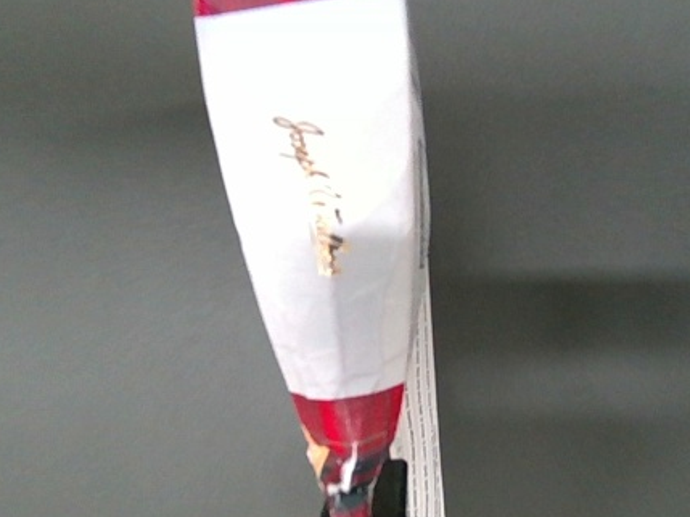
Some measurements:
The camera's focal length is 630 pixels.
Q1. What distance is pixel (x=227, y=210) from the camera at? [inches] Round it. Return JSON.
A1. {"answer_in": 11}

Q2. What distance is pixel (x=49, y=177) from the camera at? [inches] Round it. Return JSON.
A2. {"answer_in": 11}

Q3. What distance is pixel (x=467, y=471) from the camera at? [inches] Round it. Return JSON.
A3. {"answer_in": 10}

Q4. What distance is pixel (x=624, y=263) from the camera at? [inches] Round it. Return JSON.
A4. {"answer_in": 10}

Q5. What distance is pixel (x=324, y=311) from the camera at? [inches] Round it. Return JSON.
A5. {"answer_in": 4}

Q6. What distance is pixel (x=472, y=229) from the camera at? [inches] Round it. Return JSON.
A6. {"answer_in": 10}

